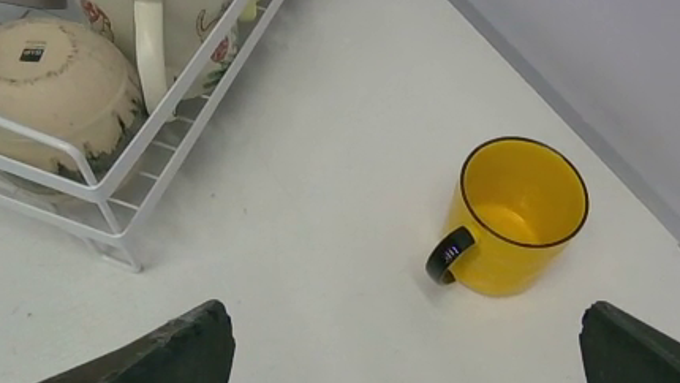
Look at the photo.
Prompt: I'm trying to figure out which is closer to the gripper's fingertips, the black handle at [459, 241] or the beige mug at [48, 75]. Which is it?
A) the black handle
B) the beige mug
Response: A

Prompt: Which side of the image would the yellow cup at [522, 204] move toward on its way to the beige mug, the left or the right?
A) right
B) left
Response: B

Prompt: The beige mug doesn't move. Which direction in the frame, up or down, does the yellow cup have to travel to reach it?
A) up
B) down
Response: A

